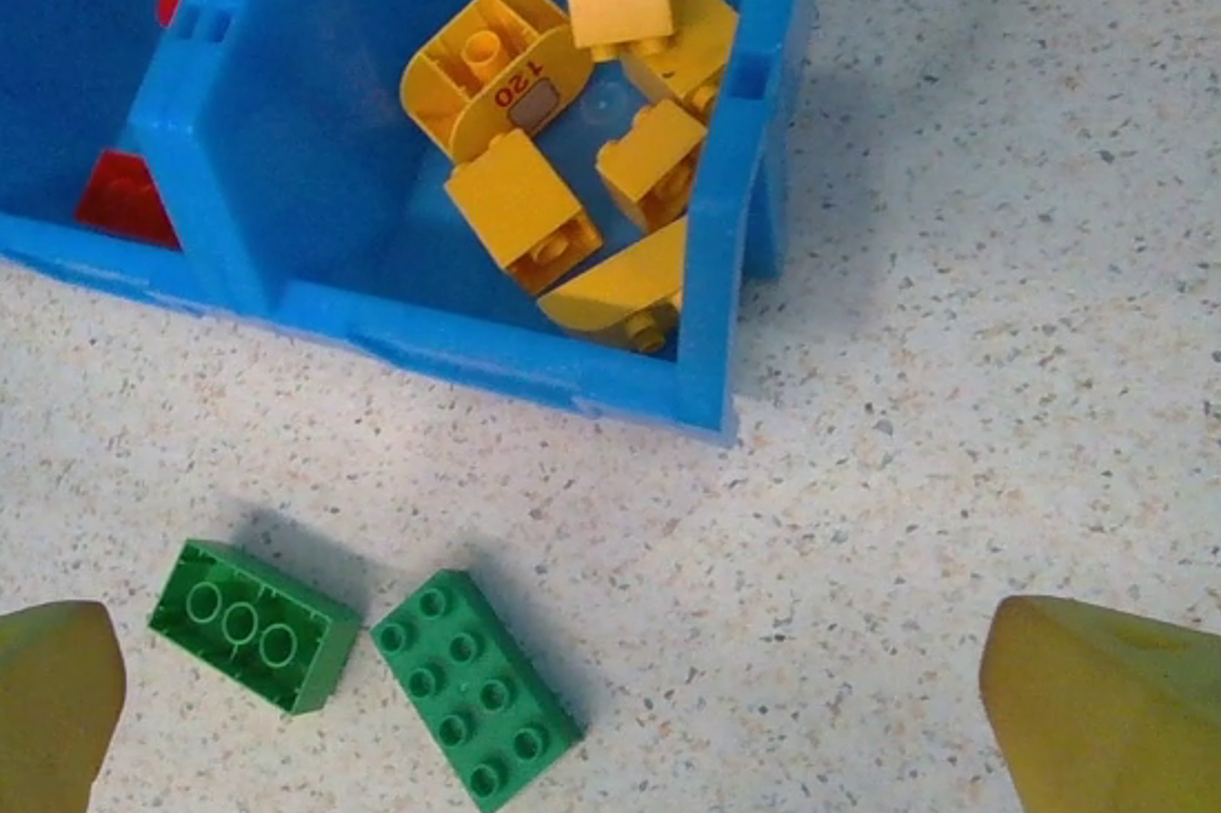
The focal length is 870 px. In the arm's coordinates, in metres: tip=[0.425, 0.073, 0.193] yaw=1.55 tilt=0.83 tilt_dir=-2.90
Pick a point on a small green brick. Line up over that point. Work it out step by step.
Small green brick: pixel (485, 707)
Spot straight below the gripper: (714, 633)
Gap right in the picture ≈ -0.064 m
Gap up in the picture ≈ -0.019 m
Picture right, in the arm's axes = (cos(yaw), sin(yaw)) = (cos(1.55), sin(1.55)) = (0.021, 1.000)
Picture up, in the arm's axes = (-sin(yaw), cos(yaw)) = (-1.000, 0.021)
Move = gap right * picture right + gap up * picture up = -0.064 * (0.021, 1.000) + (-0.019) * (-1.000, 0.021) = (0.018, -0.064) m
Goal = tip + move = (0.425, 0.073) + (0.018, -0.064) = (0.443, 0.009) m
Length of the move = sqrt(0.018^2 + (-0.064)^2) = 0.066 m
Lined up before the move (within 0.02 m)? 0.066 >= 0.02, so no
